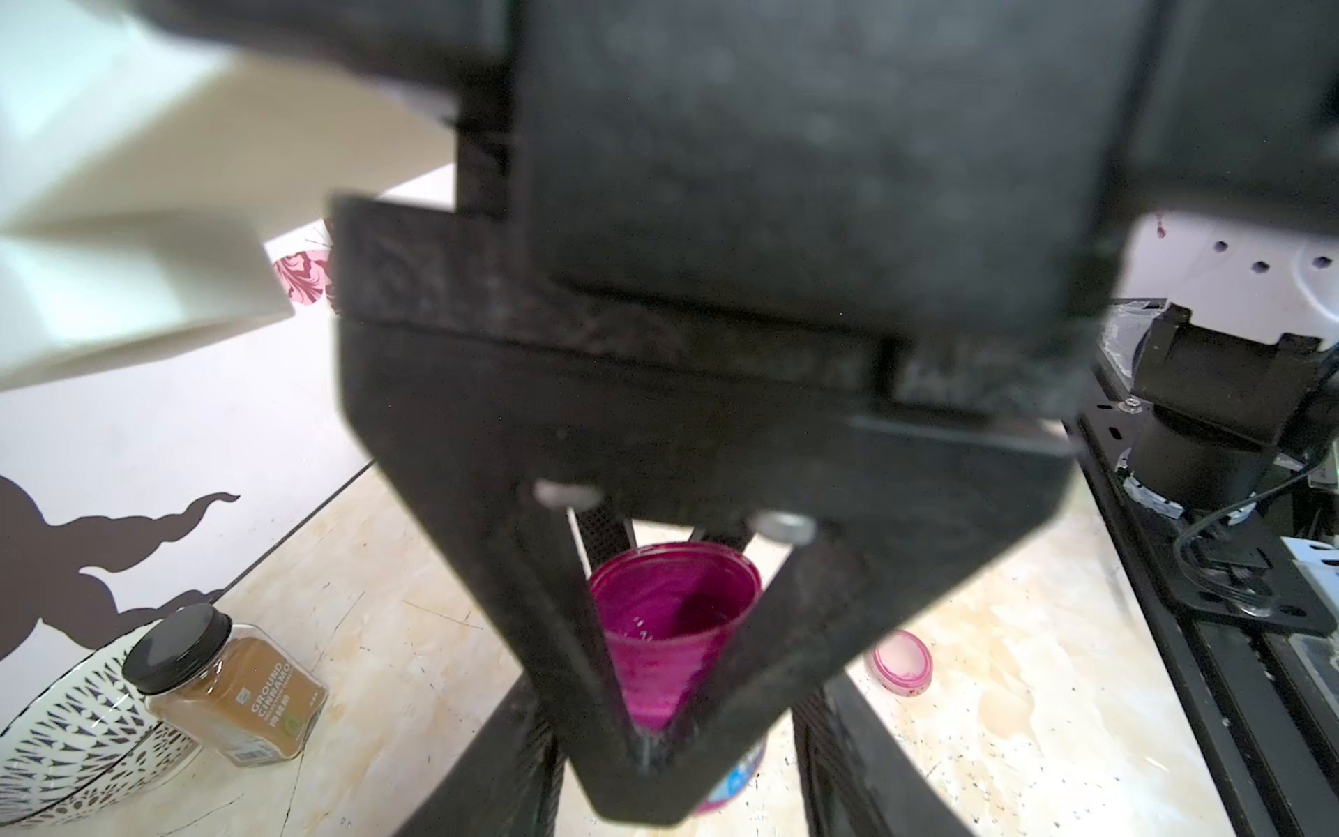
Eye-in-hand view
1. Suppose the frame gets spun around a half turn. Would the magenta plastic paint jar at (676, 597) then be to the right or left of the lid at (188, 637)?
Left
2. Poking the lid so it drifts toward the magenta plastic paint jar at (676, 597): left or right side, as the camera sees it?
Left
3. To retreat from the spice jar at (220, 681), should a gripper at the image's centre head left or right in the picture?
Right
